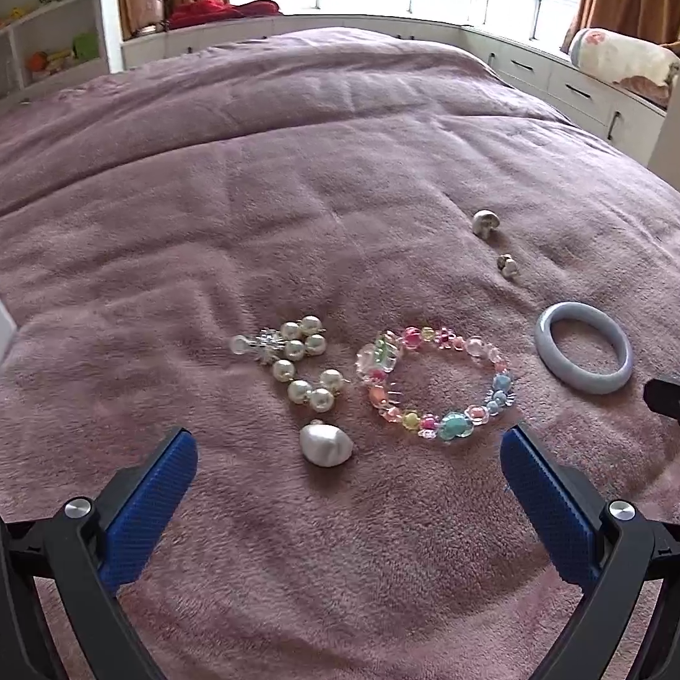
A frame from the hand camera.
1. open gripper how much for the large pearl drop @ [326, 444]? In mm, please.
Around 24 millimeters
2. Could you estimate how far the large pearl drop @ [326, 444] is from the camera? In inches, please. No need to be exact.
Around 6 inches
